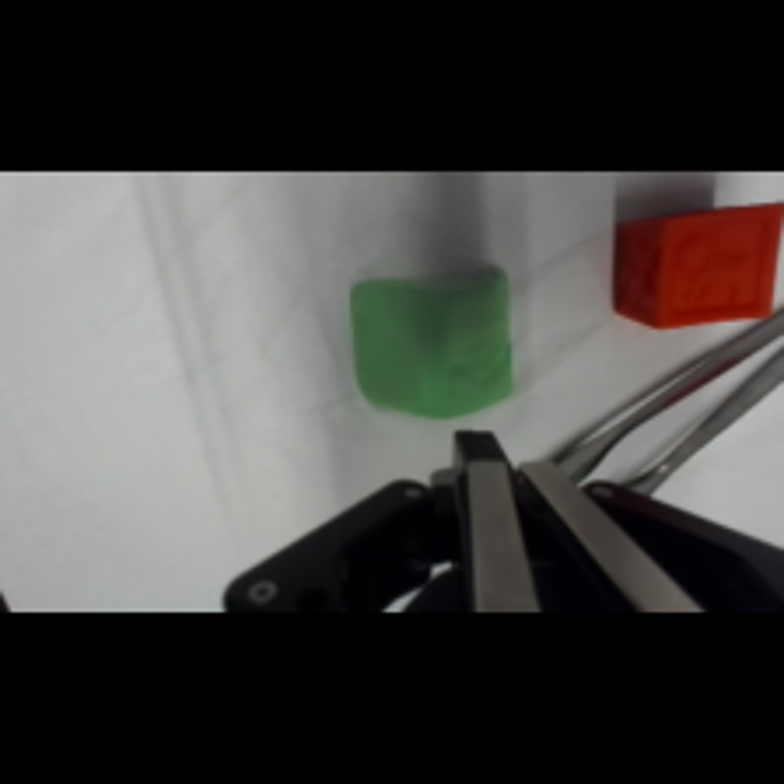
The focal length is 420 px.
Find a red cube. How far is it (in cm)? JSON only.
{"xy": [719, 264], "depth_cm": 21.0}
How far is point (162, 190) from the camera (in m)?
0.25
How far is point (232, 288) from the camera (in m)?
0.27
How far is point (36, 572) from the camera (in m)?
0.35
